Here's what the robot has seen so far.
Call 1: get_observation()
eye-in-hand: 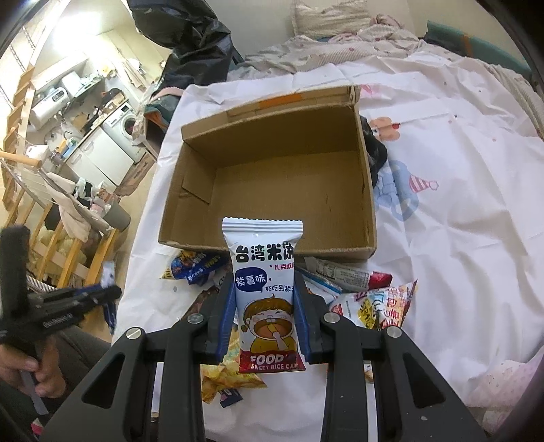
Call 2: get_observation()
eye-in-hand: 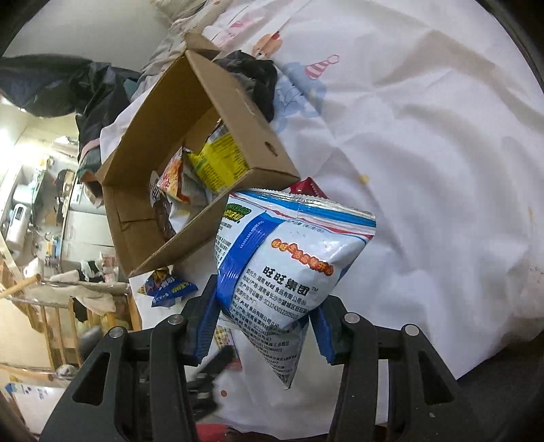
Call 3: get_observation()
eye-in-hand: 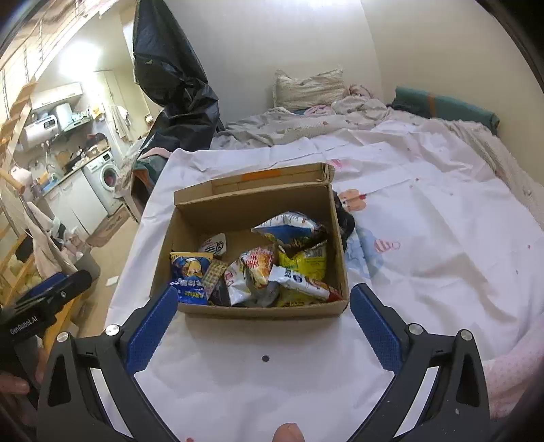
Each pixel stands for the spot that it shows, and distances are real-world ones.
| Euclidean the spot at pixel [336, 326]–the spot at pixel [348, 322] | 0.019 m |
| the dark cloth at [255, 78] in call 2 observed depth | 0.250 m |
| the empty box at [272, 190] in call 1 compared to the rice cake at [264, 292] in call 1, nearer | the rice cake |
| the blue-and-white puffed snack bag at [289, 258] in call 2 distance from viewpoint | 0.081 m |
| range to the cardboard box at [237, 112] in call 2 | 0.168 m |
